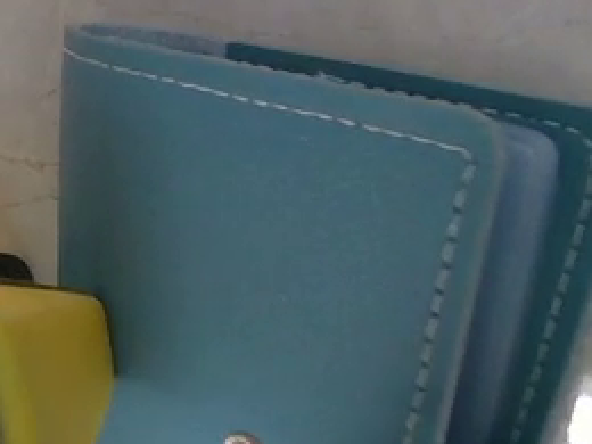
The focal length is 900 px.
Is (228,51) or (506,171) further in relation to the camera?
(228,51)

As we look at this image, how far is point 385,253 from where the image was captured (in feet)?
0.35

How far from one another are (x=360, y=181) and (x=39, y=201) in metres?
0.07

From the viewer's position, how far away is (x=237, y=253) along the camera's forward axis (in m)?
0.12

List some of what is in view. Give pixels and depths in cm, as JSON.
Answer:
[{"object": "card holder", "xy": [292, 278], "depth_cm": 11.5}]

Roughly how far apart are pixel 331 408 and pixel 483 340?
2.1 centimetres

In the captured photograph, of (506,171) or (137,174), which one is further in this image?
(137,174)

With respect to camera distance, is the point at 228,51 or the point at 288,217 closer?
the point at 288,217

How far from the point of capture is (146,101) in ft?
0.41

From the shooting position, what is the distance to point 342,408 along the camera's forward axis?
0.373 feet

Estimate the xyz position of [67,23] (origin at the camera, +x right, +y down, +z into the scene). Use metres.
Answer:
(-0.037, -0.031, 0.144)

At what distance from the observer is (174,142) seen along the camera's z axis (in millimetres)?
122

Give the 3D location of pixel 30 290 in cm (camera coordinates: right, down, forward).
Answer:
(-3.7, 0.9, 12.2)

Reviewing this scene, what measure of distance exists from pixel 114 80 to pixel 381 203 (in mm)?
44

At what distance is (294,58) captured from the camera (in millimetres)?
131

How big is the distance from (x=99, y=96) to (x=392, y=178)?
0.05 m

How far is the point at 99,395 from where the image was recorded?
12.9 centimetres

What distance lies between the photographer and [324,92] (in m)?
0.11
